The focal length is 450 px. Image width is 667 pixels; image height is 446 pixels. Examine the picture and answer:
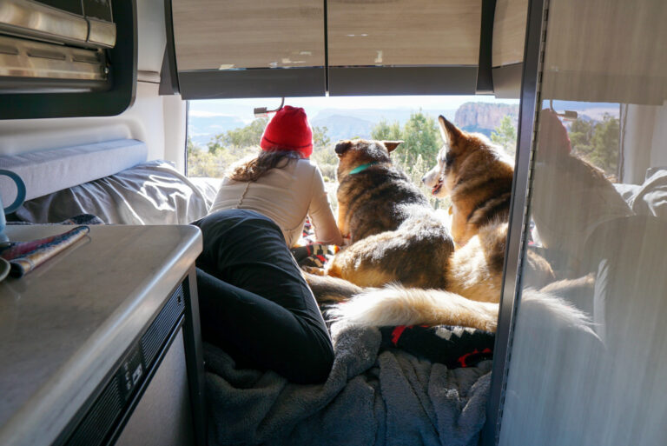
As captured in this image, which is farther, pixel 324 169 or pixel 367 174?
pixel 324 169

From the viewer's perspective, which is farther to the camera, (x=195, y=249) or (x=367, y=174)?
(x=367, y=174)

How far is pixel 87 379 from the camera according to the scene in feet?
1.42

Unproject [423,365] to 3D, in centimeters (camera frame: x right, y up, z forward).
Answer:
(22, -34, 110)

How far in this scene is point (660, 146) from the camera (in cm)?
50

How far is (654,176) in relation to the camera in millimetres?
514

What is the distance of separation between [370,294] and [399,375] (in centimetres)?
25

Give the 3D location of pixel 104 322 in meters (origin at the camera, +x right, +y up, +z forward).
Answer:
(-0.25, -0.11, 0.49)

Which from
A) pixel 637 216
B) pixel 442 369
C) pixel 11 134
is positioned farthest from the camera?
pixel 11 134

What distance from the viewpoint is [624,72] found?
0.56 meters

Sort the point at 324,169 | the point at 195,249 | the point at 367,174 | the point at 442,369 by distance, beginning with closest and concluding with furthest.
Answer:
the point at 195,249 < the point at 442,369 < the point at 367,174 < the point at 324,169

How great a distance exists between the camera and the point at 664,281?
497mm

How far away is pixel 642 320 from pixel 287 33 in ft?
6.82

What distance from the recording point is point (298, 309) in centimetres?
106

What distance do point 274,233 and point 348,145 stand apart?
1.09m

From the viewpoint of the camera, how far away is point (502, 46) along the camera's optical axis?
215cm

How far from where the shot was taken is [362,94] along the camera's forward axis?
2324 millimetres

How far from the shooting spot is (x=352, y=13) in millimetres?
2209

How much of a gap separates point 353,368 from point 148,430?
0.51 metres

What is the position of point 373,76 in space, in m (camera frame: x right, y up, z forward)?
(0.20, 0.74, 2.29)

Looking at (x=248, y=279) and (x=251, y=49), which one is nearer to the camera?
(x=248, y=279)

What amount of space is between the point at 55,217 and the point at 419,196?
4.56 feet

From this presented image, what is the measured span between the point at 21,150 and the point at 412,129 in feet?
6.15
